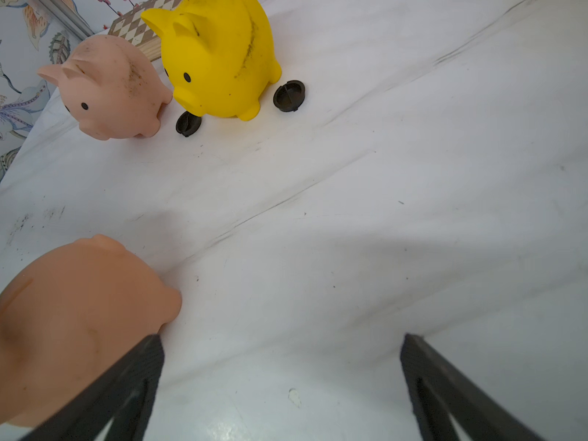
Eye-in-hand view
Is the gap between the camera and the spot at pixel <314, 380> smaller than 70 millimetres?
no
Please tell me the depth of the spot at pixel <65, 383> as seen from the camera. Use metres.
It's roughly 0.135 metres from the lens.
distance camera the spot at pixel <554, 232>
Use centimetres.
Its depth is about 15.6 centimetres.
